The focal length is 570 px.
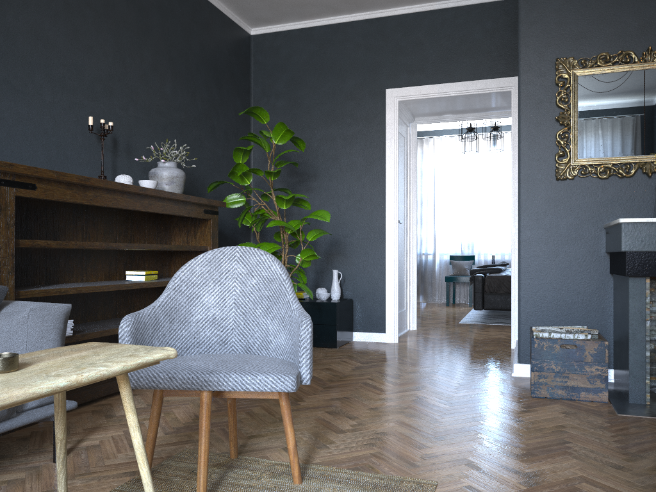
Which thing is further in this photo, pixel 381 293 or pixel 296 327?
pixel 381 293

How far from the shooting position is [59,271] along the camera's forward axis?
3.22 meters

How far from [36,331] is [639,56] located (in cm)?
359

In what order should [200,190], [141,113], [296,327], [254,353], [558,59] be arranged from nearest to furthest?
[296,327] < [254,353] < [558,59] < [141,113] < [200,190]

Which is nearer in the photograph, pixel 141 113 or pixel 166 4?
pixel 141 113

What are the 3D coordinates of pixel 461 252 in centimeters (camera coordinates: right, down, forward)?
(220, -4, 934)

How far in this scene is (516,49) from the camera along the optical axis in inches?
188

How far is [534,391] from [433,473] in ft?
4.33

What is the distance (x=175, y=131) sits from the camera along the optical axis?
14.4 feet

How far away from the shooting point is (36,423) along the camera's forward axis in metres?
2.60

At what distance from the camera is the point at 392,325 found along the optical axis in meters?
5.08

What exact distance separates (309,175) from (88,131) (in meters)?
2.28

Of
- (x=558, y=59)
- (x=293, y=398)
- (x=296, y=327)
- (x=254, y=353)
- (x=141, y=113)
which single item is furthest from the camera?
(x=141, y=113)

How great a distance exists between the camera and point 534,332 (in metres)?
3.42

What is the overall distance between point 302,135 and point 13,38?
2798 millimetres

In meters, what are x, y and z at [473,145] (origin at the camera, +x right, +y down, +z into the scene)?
(2.37, -1.80, 9.28)

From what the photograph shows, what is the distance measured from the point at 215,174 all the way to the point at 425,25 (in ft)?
7.45

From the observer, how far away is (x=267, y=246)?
414 cm

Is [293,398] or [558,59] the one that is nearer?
[293,398]

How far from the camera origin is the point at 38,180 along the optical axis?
2.62m

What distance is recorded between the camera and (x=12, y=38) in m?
2.98

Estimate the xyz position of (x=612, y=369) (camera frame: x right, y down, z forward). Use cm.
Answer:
(175, 70, 350)

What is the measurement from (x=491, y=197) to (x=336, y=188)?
472cm
